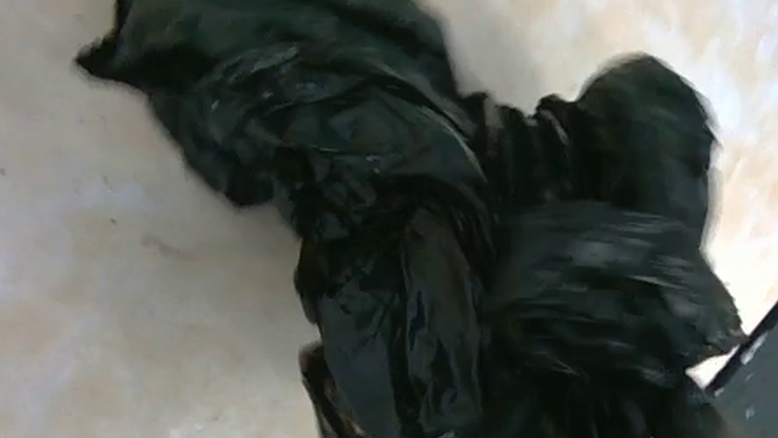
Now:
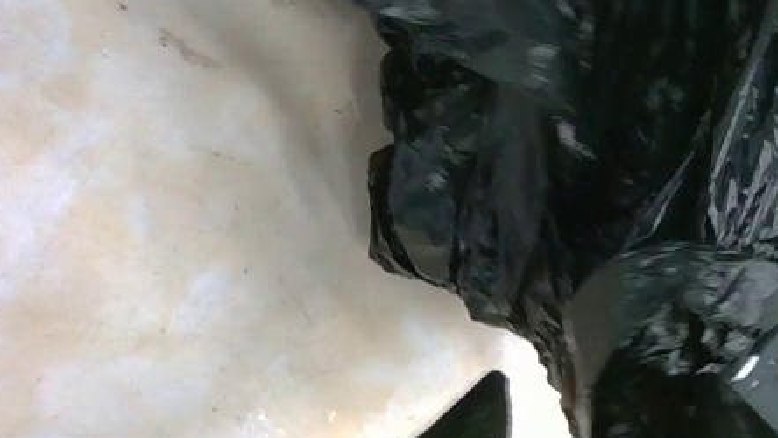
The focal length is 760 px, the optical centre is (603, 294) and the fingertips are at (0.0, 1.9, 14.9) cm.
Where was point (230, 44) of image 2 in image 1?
[200, 239]
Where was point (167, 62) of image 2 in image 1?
[148, 259]
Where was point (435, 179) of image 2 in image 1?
[370, 330]
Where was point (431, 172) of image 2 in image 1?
[366, 324]
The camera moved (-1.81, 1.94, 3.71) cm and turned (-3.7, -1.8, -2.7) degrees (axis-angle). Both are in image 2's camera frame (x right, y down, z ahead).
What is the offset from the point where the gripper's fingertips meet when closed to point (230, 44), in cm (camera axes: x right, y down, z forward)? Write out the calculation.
Match in image 1: (200, 239)
Lens distortion: small
With the camera's turn undone = (200, 239) rotated by (3.7, 1.8, 2.7) degrees = (231, 172)
Disparity in y = 172 - 44 = 128 px
Pixels from centre = 172 - 294 = -122 px
Depth = (focal length * move down - pixels from centre * move ahead) / disparity = (760 * 1.94 - (-122) * 3.71) / 128 = (1474.4 - (-452.62)) / 128 = 1927.02 / 128 = 15.1 cm
Right of the camera = (x - centre x) * depth / focal length = (230 - 603) * 15.1 / 760 = -7.4 cm
Down from the camera = (y - centre y) * depth / focal length = (44 - 294) * 15.1 / 760 = -5.0 cm
From the fingertips = (right, down, depth) - fingertips = (-7.4, -5.0, 15.1) - (0.0, 1.9, 14.9) = (-7.4, -6.9, 0.2) cm
Would closing now pinch that exact spot? no
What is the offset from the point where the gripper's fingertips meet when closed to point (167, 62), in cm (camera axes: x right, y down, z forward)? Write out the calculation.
Match in image 1: (148, 259)
Lens distortion: small
With the camera's turn undone = (148, 259) rotated by (3.7, 1.8, 2.7) degrees = (181, 190)
Disparity in y = 190 - 62 = 128 px
Pixels from centre = 190 - 294 = -104 px
Depth = (focal length * move down - pixels from centre * move ahead) / disparity = (760 * 1.94 - (-104) * 3.71) / 128 = (1474.4 - (-385.84)) / 128 = 1860.24 / 128 = 14.5 cm
Right of the camera = (x - centre x) * depth / focal length = (167 - 603) * 14.5 / 760 = -8.3 cm
Down from the camera = (y - centre y) * depth / focal length = (62 - 294) * 14.5 / 760 = -4.4 cm
From the fingertips = (right, down, depth) - fingertips = (-8.3, -4.4, 14.5) - (0.0, 1.9, 14.9) = (-8.3, -6.3, -0.4) cm
Would closing now pinch that exact spot? no
